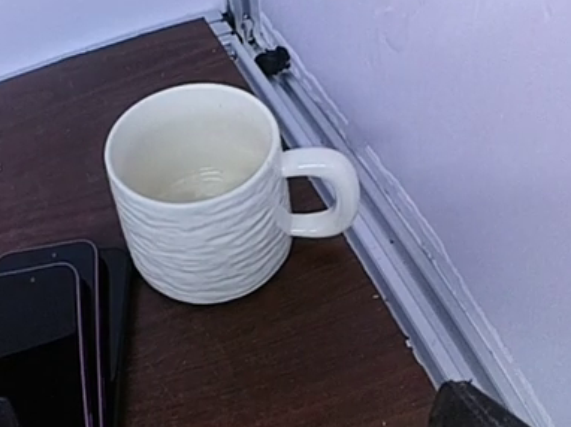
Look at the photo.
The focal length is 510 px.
**Given the fingertips' 10 centimetres straight-line range, does the phone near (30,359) lie out of range?
A: No
B: Yes**
B

**In the picture, would the phone be moved right or left to get to the mug?
A: right
B: left**
A

**The phone won't move. To reach it, does the mug go up or down in the image?
A: down
B: up**
A

